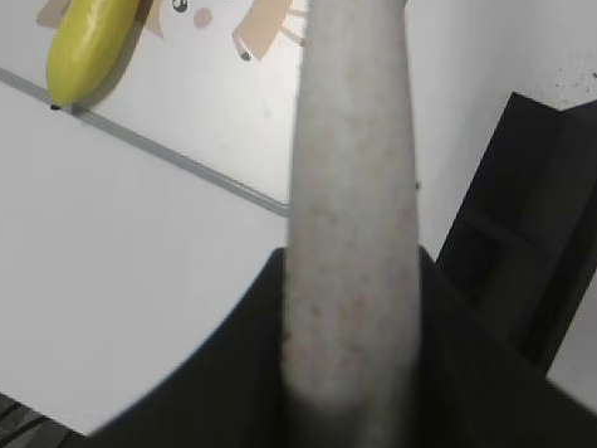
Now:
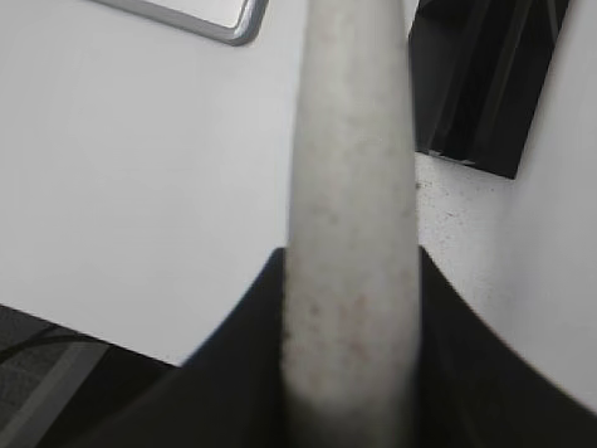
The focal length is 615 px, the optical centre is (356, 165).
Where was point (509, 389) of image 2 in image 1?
on the gripper
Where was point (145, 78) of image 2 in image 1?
[199, 235]
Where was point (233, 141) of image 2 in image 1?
hidden
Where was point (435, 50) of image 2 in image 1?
[471, 268]
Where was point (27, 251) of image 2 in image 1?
[72, 375]
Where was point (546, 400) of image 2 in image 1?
on the gripper
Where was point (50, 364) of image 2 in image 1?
hidden
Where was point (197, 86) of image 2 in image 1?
[247, 249]
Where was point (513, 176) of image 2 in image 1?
hidden
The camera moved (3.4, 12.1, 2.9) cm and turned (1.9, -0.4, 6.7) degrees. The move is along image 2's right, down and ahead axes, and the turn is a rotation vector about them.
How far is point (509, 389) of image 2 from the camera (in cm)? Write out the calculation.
In image 1: it moves with the camera, so can't triangulate
Estimated depth ~ 7.2 cm
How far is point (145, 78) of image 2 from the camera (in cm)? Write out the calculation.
In image 1: (199, 235)
Lens distortion: small
Without the rotation = (199, 235) rotated by (-1.9, 0.4, -6.7) degrees = (213, 273)
Parallax in y = 273 - 78 = 195 px
Pixels from centre = 273 - 165 = 108 px
Depth = (focal length * move down - pixels from centre * move ahead) / parallax = (615 * 12.1 - 108 * 2.9) / 195 = (7441.5 - 313.2) / 195 = 7128.3 / 195 = 36.6 cm
